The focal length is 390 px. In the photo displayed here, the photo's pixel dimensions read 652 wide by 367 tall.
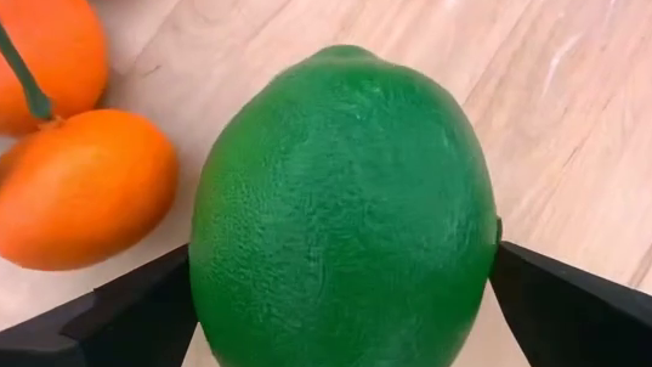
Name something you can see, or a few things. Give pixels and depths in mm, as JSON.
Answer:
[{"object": "green lime", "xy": [344, 191], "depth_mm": 72}, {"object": "oranges", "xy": [66, 179], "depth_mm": 76}]

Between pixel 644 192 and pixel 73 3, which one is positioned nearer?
pixel 73 3

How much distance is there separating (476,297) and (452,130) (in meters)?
0.035

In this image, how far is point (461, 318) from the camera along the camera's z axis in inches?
3.19

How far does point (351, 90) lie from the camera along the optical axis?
0.075 meters

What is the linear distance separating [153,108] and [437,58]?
0.093 meters

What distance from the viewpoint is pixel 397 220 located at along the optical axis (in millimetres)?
73

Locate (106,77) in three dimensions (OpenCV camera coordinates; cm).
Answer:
(-5.9, -2.9, 10.4)

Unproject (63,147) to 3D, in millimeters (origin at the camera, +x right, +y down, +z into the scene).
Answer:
(-53, -7, 77)

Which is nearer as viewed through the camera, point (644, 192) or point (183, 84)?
point (183, 84)

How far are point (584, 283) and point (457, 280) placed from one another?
2.6 cm

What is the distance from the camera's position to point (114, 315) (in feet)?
0.212

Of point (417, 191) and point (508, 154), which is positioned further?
point (508, 154)

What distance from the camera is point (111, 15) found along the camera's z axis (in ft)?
0.370

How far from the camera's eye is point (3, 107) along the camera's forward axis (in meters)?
0.082

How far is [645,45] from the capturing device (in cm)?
15.3

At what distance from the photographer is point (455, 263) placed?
3.03 inches

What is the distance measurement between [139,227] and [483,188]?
77mm
